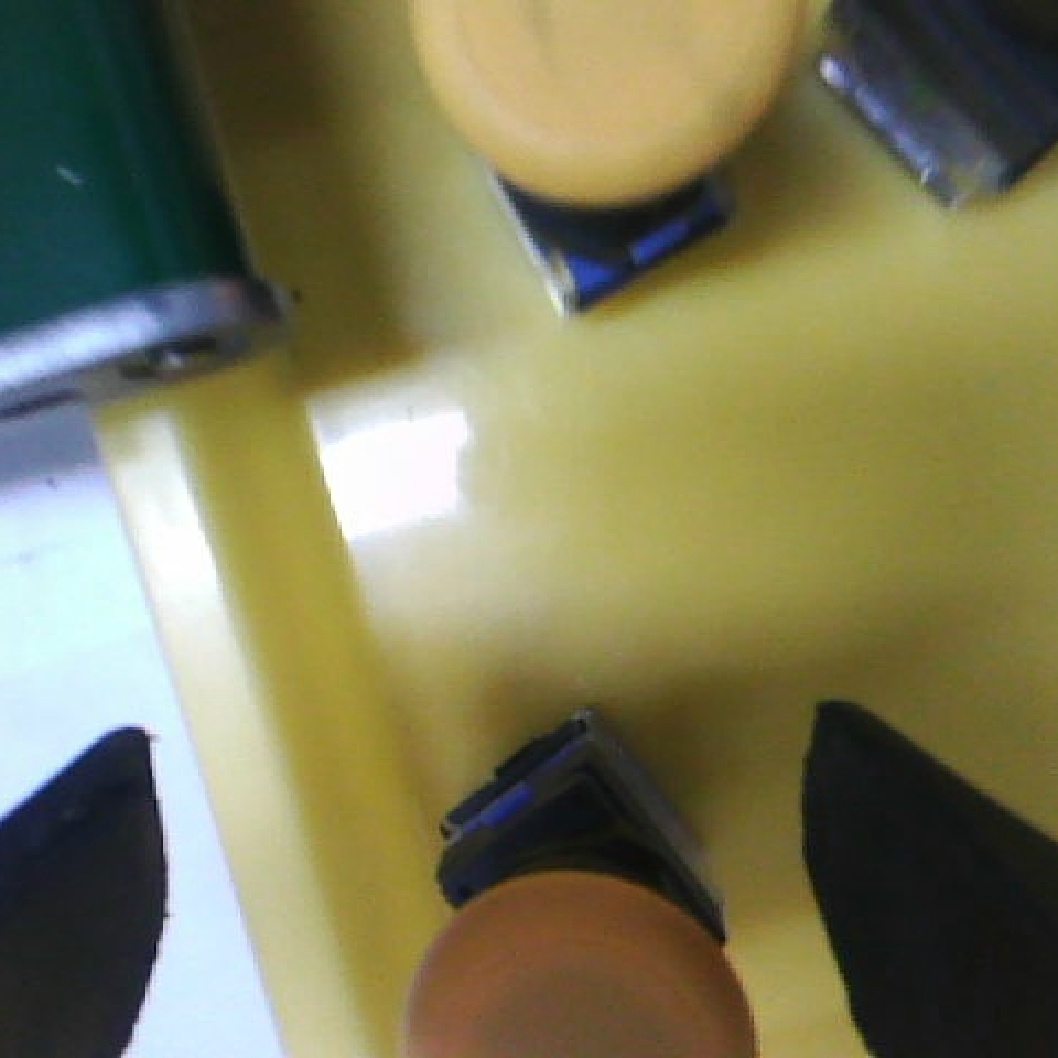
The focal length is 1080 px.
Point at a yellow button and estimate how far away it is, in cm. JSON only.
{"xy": [596, 100], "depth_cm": 10.8}
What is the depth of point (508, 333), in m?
0.19
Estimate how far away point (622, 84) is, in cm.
10.8
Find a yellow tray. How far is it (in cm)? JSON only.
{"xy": [865, 457], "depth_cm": 18.2}
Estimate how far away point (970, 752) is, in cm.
18.2
